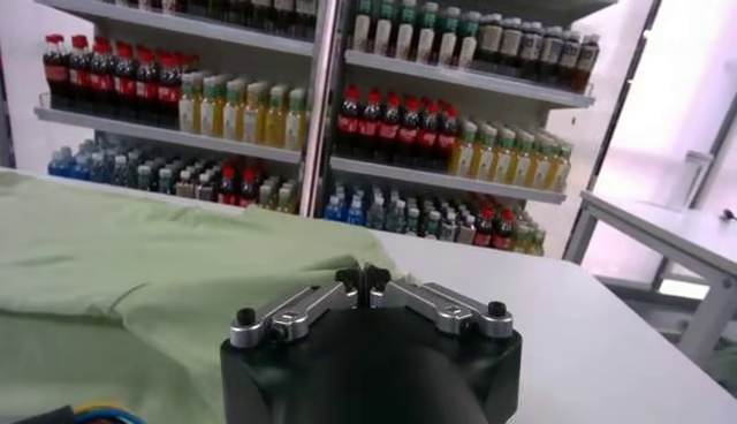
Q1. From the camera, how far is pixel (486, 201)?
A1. around 157 centimetres

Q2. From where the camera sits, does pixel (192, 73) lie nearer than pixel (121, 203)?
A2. no

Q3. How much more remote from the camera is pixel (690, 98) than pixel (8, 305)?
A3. around 164 centimetres

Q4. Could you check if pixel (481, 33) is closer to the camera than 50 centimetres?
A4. no

